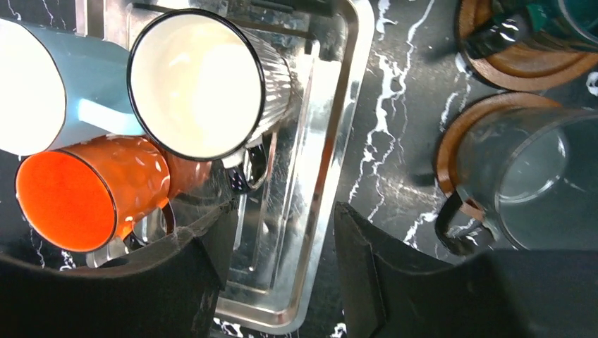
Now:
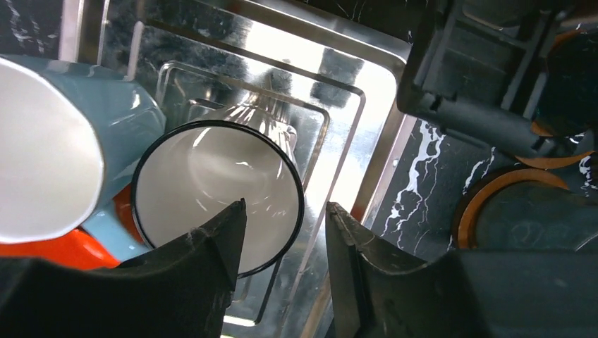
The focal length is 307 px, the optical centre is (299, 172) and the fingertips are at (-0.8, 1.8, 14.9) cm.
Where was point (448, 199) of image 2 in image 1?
[425, 138]
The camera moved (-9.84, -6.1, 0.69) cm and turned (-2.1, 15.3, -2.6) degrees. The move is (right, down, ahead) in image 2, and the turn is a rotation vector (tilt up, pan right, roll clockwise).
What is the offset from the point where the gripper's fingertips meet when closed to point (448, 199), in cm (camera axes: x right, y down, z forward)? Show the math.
Same point in image 1: (425, 138)
Lens distortion: small
With the camera's turn undone = (425, 138) rotated by (2.1, -15.3, 2.6) degrees = (339, 133)
Parallax in x = 339 - 448 = -109 px
Pixels from centre = 339 - 299 = 40 px
Depth = (focal length × move right - pixels from centre × move ahead) / parallax = (307 × (-9.84) - 40 × 0.69) / (-109) = (-3020.88 - 27.6) / (-109) = -3048.48 / (-109) = 28.0 cm
Right of the camera = (x - centre x) × depth / focal length = (448 - 299) × 28.0 / 307 = 13.6 cm
Down from the camera = (y - centre y) × depth / focal length = (199 - 172) × 28.0 / 307 = 2.5 cm
From the fingertips = (right, down, depth) - fingertips = (13.6, 2.5, 28.0) - (-0.8, 1.8, 14.9) = (14.4, 0.7, 13.1) cm
Between the fingers? no
